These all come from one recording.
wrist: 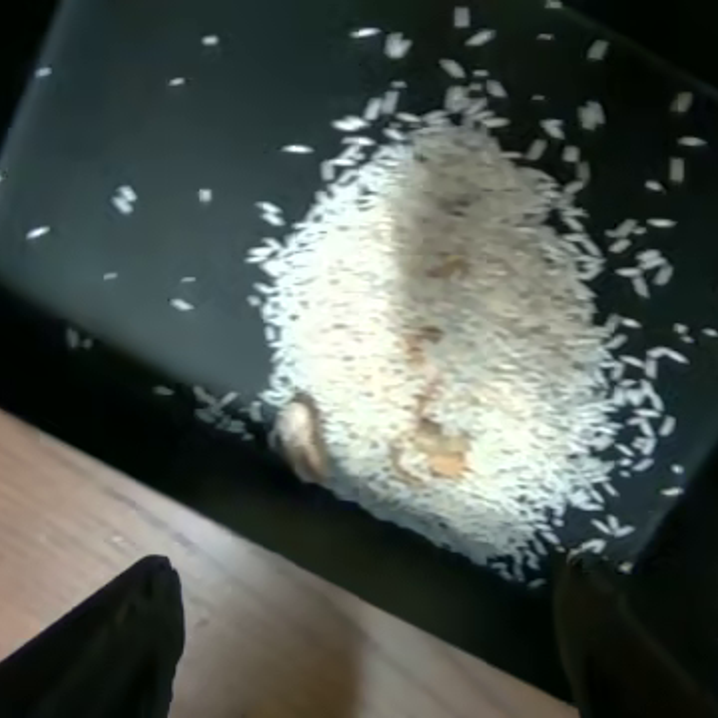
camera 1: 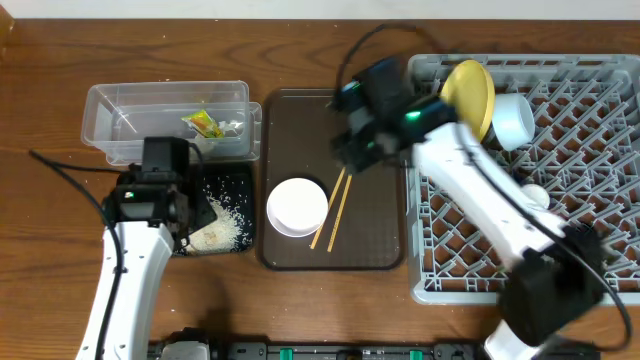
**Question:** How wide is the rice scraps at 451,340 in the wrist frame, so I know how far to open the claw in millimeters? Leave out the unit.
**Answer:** 107

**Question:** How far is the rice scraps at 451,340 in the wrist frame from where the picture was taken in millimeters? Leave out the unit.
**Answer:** 204

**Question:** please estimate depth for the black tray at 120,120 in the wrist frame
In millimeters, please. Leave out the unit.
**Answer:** 204

